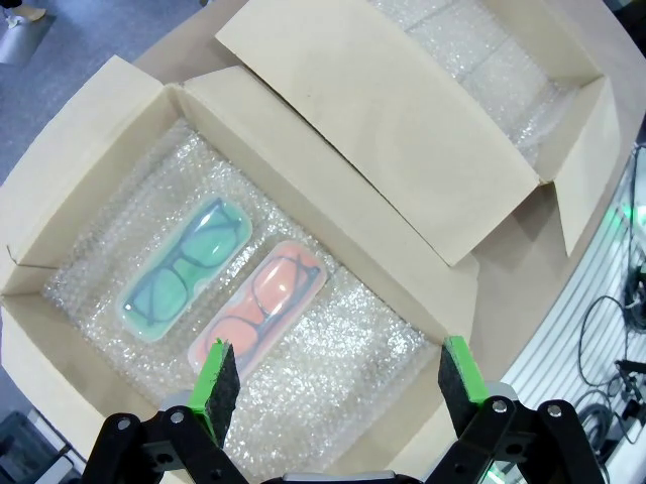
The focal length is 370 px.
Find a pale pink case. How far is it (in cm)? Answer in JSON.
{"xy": [260, 308], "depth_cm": 35.7}
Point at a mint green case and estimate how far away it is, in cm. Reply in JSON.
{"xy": [187, 266], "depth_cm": 32.6}
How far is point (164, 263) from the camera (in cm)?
32.7
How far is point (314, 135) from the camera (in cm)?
34.2
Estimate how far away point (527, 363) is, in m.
0.571
